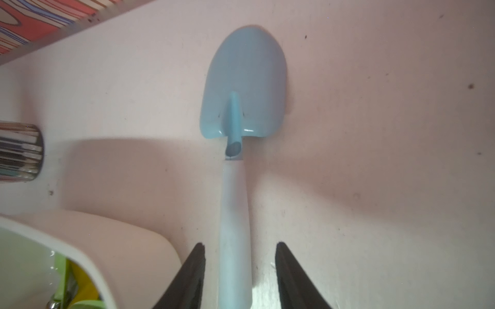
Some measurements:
Operator question: how far should I jog the arm left/right and up/down to center on the light blue shovel located at <244, 87>?
A) right: 0.2 centimetres and down: 7.2 centimetres
B) right: 0.2 centimetres and up: 7.2 centimetres
-> B) right: 0.2 centimetres and up: 7.2 centimetres
how far forward must the claw go to be level with the light blue shovel located at <244, 87>
A) 2.2 centimetres
B) 3.9 centimetres
C) 6.9 centimetres
-> C) 6.9 centimetres
